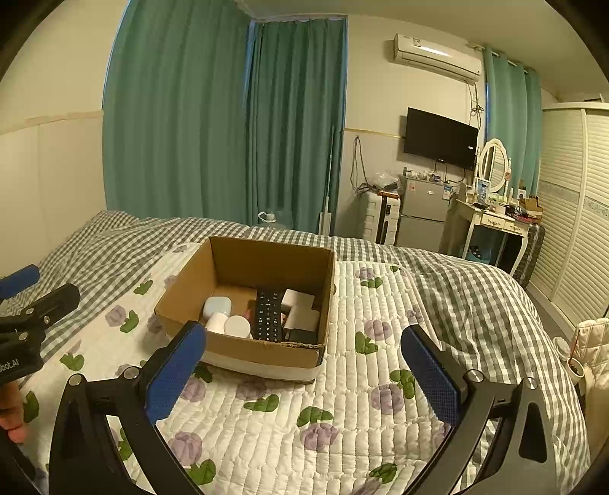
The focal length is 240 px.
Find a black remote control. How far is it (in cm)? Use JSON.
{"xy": [269, 315], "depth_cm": 35.6}
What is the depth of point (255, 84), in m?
1.81
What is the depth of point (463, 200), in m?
1.69
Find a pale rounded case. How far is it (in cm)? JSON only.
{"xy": [217, 305], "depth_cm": 37.2}
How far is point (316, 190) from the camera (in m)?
2.19
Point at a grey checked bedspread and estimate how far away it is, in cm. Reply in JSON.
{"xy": [475, 301], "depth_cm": 29.6}
